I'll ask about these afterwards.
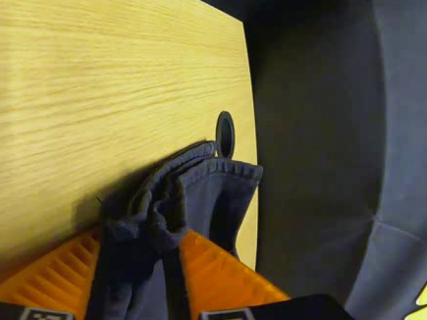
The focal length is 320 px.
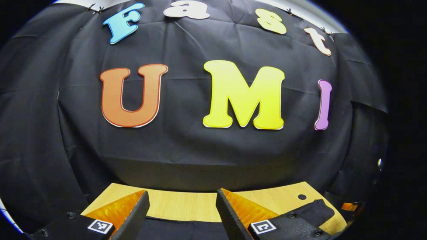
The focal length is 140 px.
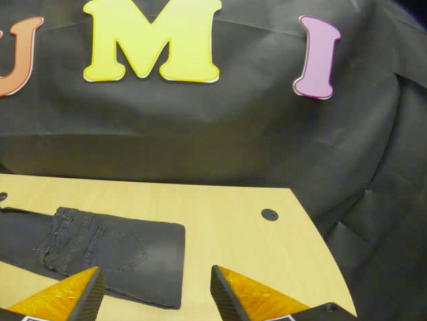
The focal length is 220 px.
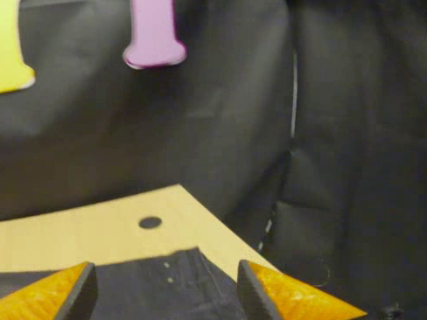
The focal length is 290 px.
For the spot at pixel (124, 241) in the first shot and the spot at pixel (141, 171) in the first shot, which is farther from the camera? spot at pixel (141, 171) in the first shot
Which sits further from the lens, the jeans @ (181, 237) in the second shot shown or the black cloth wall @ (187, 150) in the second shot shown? black cloth wall
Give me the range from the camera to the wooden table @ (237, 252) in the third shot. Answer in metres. 0.466
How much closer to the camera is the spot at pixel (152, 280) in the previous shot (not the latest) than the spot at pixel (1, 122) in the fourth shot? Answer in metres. 0.130
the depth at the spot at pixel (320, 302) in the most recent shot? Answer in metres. 0.096
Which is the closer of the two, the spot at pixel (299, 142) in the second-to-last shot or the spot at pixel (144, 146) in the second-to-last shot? spot at pixel (144, 146) in the second-to-last shot
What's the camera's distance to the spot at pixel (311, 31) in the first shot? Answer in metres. 0.356
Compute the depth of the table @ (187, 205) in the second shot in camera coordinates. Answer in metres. 0.437
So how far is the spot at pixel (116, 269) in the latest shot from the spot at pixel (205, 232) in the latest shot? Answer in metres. 0.205
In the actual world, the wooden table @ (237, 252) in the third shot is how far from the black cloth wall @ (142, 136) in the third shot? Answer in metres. 0.416
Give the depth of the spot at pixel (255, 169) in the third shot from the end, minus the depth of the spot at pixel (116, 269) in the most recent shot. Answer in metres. 0.123
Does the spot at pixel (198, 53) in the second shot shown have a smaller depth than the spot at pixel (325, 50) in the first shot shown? Nope.
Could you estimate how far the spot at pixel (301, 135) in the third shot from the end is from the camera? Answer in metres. 0.535
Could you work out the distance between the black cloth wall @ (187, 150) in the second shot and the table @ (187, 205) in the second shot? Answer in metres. 0.250
